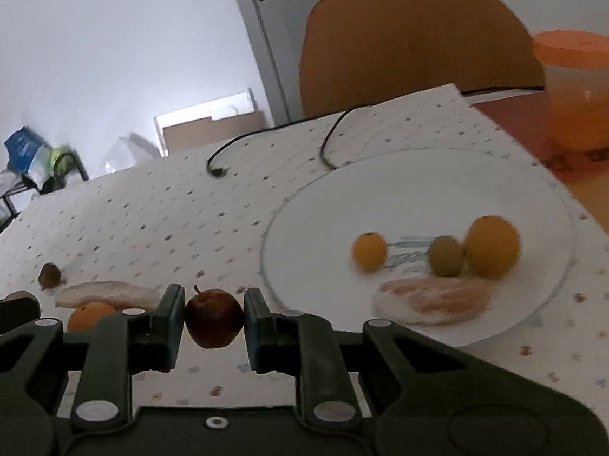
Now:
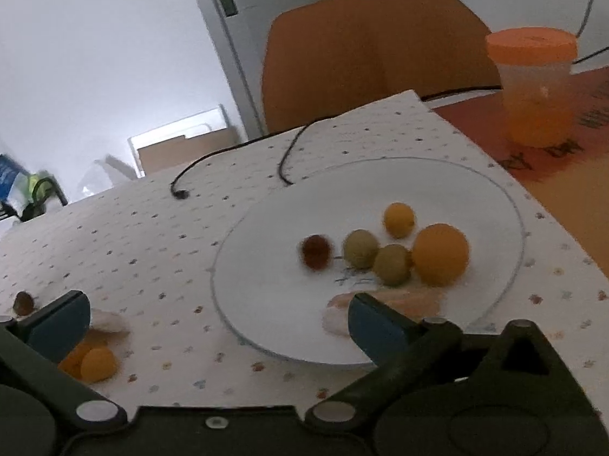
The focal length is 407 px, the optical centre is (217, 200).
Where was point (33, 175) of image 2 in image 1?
[56, 149]
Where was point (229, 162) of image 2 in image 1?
[267, 143]
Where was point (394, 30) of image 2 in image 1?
[434, 23]
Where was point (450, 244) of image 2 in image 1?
[504, 237]
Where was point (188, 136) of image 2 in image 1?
[214, 118]
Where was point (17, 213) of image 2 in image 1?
[37, 186]
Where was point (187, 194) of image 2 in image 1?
[224, 172]
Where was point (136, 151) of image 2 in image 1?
[161, 130]
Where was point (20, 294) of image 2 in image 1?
[46, 266]
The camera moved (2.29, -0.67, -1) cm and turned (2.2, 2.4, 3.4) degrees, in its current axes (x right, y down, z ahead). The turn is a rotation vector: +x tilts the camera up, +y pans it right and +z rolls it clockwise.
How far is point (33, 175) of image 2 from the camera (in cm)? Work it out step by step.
In image 1: (56, 149)
Lens distortion: too large to triangulate
Depth by eye ≈ 189.7 cm
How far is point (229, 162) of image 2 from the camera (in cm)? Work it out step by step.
In image 1: (267, 143)
Lens distortion: small
With the camera's turn undone = (267, 143) rotated by (-2.2, -2.4, -3.4) degrees = (247, 157)
Disparity in x = 247 - 229 = 18 px
Pixels from centre = 247 - 217 = 30 px
Depth = (focal length · move right - pixels from centre · move ahead) / disparity = (407 · 2.29 - 30 · (-1)) / 18 = (932.03 - (-30)) / 18 = 962.03 / 18 = 53.4 cm
